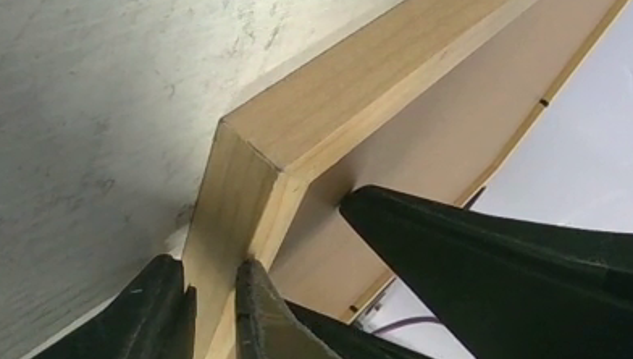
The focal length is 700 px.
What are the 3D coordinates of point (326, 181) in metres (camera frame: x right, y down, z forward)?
(0.002, 0.001, 0.187)

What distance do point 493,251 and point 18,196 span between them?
14.9 cm

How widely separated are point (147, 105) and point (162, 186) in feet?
0.09

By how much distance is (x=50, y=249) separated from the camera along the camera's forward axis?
10.5 cm

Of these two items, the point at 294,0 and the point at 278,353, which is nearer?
the point at 278,353

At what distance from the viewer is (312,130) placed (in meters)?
0.13

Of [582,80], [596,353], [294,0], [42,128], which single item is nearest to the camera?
[42,128]

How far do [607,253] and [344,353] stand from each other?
7.8cm

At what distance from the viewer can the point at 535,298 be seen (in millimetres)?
208

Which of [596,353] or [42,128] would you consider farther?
[596,353]

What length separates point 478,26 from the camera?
17.4 centimetres

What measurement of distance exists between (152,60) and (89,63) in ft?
0.04

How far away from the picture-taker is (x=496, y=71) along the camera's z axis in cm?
29.0

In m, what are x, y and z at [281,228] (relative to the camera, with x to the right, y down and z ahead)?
(-0.008, 0.010, 0.146)

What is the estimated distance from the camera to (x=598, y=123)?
753 millimetres

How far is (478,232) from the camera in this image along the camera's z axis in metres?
0.21

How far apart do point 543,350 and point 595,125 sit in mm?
589

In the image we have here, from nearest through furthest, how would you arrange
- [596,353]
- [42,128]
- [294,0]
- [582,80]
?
[42,128] → [294,0] → [596,353] → [582,80]

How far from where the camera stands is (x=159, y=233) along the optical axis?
13.8cm

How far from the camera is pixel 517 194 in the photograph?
83.3 centimetres

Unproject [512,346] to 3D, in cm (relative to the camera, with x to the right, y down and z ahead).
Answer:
(6.0, 5.2, 22.4)

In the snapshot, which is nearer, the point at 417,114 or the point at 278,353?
the point at 278,353

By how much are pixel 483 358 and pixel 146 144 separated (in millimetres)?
162
